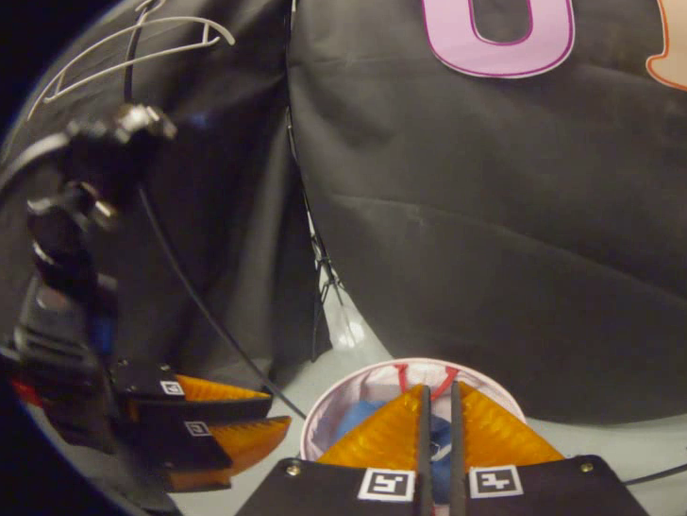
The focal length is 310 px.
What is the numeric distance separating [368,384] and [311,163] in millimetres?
580

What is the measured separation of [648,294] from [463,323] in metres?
0.39

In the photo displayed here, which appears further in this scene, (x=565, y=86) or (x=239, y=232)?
(x=239, y=232)

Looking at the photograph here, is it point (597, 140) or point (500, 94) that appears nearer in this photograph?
point (597, 140)

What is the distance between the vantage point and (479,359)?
0.62 metres

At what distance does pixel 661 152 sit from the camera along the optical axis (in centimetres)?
20.7

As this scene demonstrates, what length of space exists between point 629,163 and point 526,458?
17.59 inches

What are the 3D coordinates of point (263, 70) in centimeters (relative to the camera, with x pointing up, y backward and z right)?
(51.4, -60.5, -24.5)

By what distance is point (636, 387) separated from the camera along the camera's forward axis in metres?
0.35

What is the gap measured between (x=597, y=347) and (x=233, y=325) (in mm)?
936

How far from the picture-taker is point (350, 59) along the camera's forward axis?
1.717 feet

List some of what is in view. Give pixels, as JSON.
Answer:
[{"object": "white clothes hanger", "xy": [133, 44]}]

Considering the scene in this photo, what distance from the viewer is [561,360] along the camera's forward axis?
0.47 m

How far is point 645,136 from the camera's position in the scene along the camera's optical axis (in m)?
0.21

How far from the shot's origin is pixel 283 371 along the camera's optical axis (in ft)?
3.22

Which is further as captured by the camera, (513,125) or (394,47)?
(394,47)

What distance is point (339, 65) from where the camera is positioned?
1.804 feet

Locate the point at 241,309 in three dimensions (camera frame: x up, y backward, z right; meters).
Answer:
(-0.165, -0.853, -0.312)
